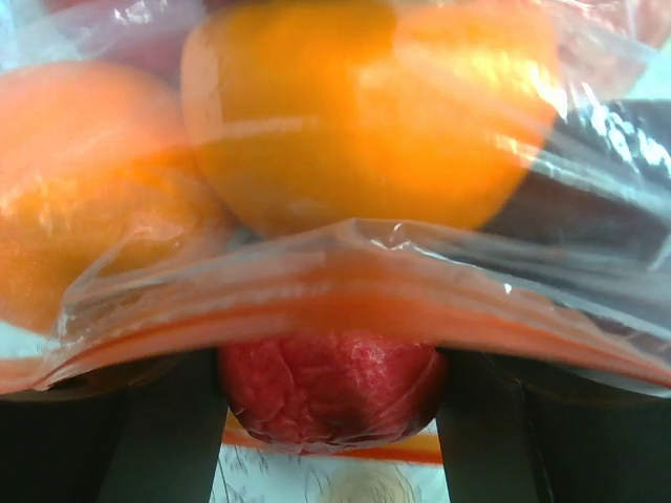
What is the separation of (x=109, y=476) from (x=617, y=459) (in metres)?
0.048

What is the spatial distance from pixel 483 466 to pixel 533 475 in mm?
14

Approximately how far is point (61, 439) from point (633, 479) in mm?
46

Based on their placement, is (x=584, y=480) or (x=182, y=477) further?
(x=182, y=477)

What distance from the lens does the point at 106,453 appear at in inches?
1.64

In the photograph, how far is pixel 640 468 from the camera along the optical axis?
30 mm

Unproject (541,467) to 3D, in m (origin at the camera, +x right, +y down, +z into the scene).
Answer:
(0.021, 0.022, 0.042)

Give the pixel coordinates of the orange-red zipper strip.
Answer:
[316,294]

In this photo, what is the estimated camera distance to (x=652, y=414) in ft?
0.108

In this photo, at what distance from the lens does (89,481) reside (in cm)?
4.0

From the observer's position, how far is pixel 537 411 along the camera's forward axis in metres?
0.041

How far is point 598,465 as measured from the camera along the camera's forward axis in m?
0.033

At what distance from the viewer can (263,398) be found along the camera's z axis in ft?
0.259

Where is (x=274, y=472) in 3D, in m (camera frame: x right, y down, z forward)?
(-0.024, 0.083, 0.158)

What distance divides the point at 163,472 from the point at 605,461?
0.169ft

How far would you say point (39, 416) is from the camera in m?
0.032
